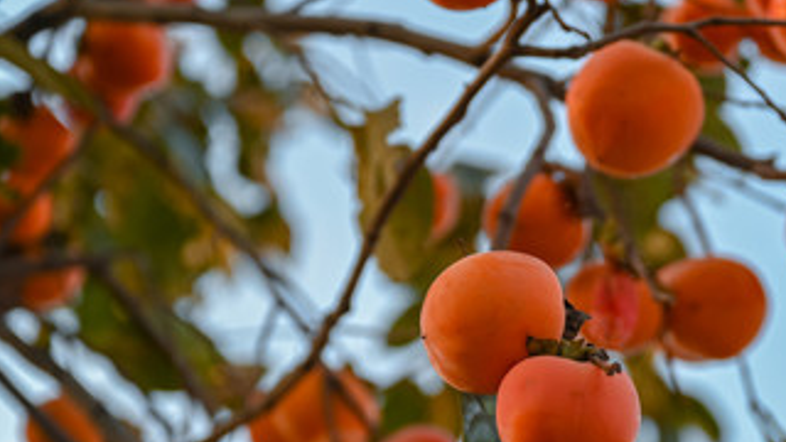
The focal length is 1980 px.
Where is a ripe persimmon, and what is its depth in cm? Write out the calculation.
Pixel: (566, 421)
Edge pixels: (497, 408), (637, 430)
Size in pixels = √((637 − 497)² + (430 − 408)²) = 142 px
True size ≈ 5.7 cm
Distance = focal length × true size / size in pixels = 1980 × 5.7 / 142 = 79.5 cm
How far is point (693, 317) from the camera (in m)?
1.202
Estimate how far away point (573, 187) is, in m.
1.196
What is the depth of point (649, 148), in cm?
102.8
